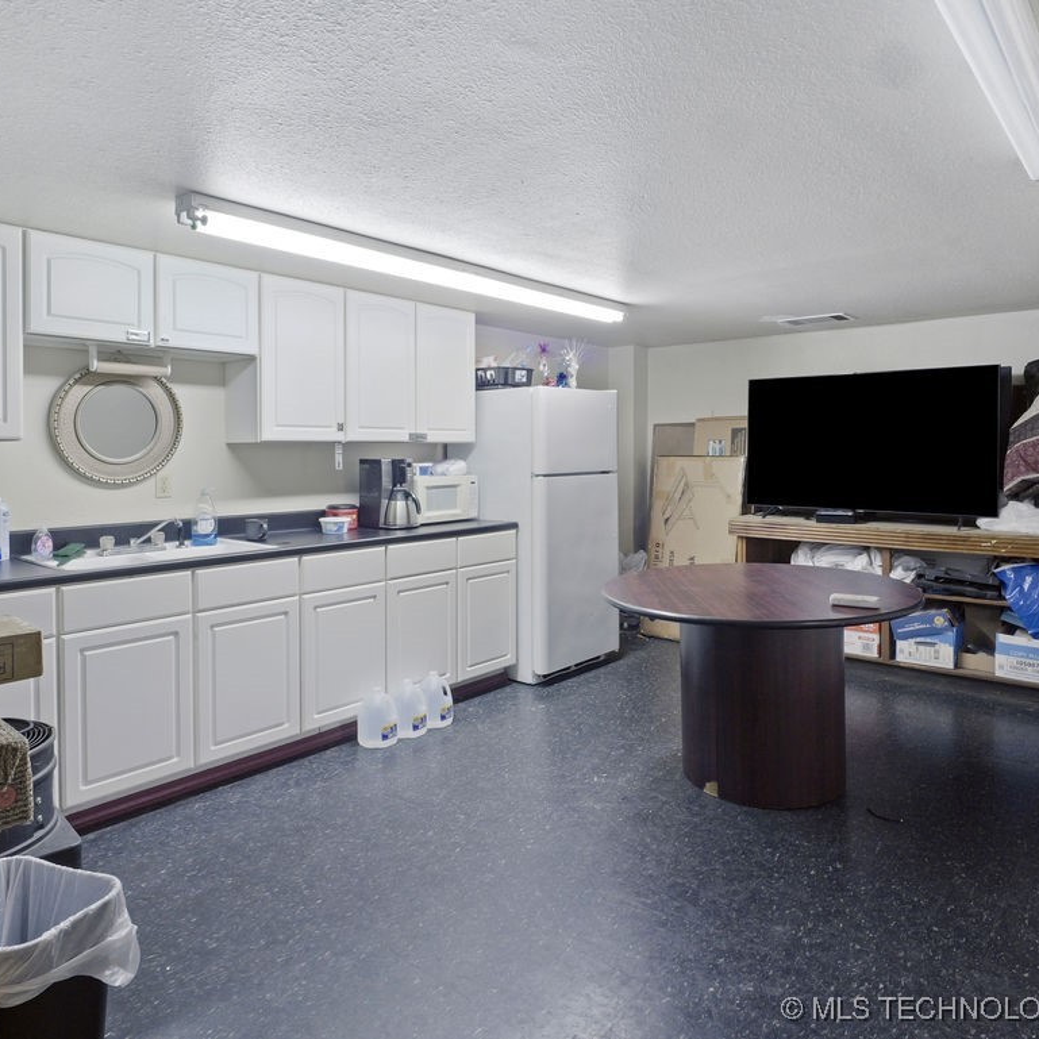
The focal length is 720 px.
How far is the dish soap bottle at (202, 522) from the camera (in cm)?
305.8
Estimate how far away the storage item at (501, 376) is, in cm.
444.0
